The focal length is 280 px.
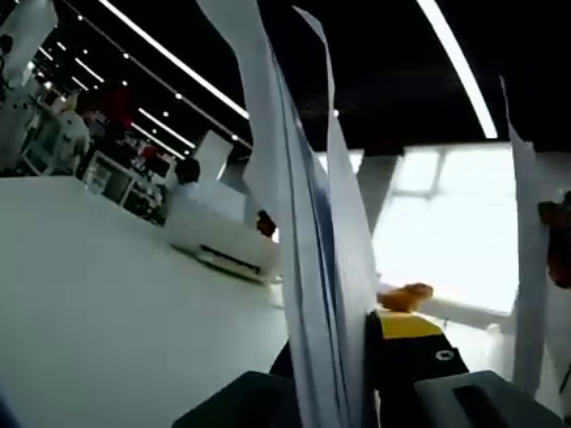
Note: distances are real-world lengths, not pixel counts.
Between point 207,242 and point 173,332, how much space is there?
58.0cm

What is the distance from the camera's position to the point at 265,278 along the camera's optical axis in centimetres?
91.8

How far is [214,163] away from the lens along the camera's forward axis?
5558 millimetres

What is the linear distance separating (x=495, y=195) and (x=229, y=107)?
173.68 inches

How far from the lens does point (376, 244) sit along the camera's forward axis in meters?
3.009

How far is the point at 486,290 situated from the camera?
6.134 feet

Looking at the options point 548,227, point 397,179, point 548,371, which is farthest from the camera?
point 397,179

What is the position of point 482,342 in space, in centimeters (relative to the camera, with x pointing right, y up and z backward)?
(71.2, -54.1, -78.7)

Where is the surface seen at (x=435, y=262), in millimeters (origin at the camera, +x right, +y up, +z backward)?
(1423, -515, -2371)

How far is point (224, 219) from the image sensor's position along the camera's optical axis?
0.795 m

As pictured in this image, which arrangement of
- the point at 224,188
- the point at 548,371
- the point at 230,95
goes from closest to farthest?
the point at 548,371 < the point at 224,188 < the point at 230,95

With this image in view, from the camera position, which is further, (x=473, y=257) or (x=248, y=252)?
(x=473, y=257)

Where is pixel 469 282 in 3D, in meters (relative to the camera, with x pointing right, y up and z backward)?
(1.595, -0.677, -2.026)

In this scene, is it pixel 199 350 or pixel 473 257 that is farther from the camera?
pixel 473 257

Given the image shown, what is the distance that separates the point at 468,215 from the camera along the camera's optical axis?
2.269m

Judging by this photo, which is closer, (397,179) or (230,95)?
(397,179)

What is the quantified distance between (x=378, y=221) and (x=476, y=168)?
127.3cm

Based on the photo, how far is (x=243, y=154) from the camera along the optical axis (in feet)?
20.502

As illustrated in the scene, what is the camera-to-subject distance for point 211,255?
0.818 metres

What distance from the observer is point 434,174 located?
2757 mm

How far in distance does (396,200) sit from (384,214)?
0.222m

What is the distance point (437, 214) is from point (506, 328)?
1401 millimetres

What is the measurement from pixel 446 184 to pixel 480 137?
71.7 centimetres
